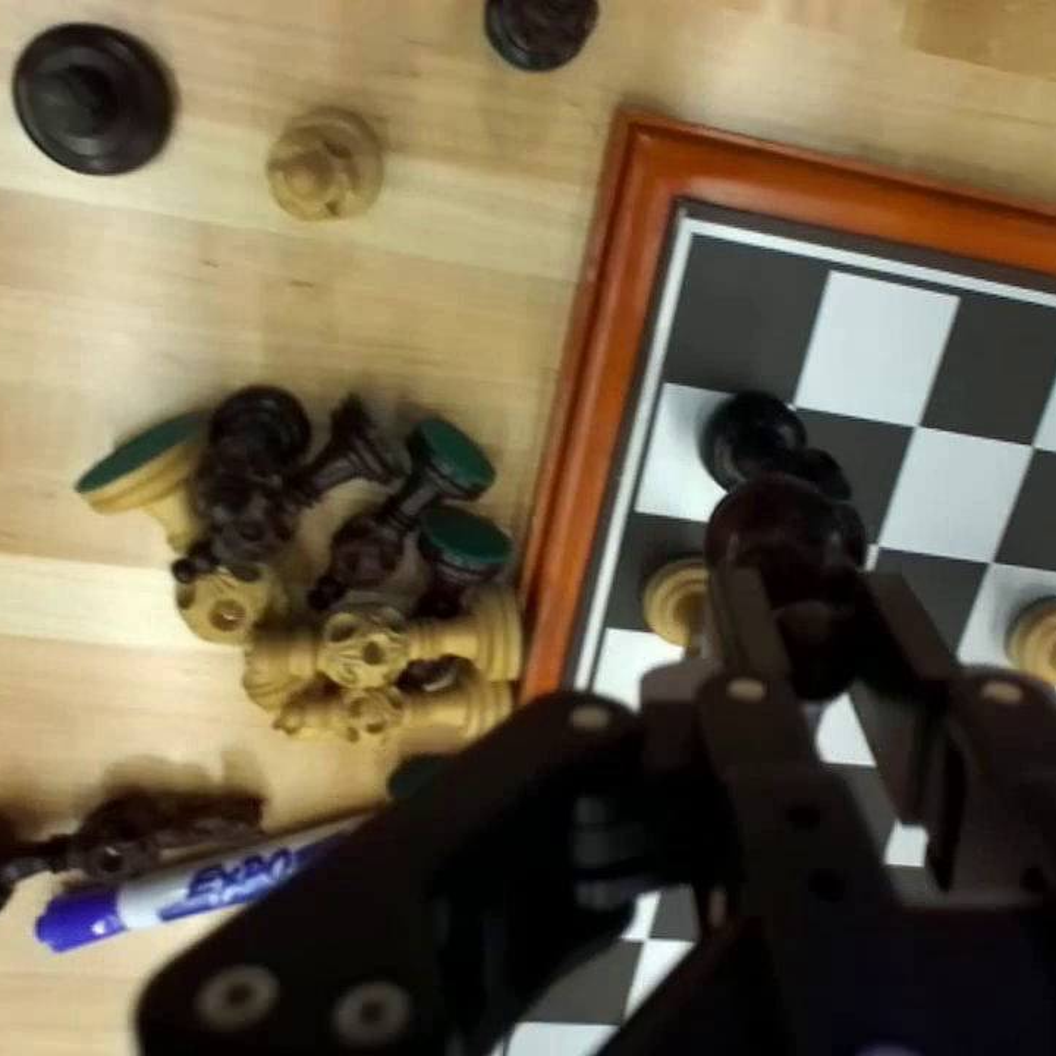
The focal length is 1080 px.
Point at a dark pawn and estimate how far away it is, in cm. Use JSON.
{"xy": [453, 474], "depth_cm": 29.5}
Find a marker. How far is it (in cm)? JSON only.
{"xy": [219, 882], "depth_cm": 34.2}
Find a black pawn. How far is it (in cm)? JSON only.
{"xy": [96, 107], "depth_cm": 26.1}
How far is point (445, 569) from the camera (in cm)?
30.6
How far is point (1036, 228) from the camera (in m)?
0.31
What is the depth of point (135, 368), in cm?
29.9
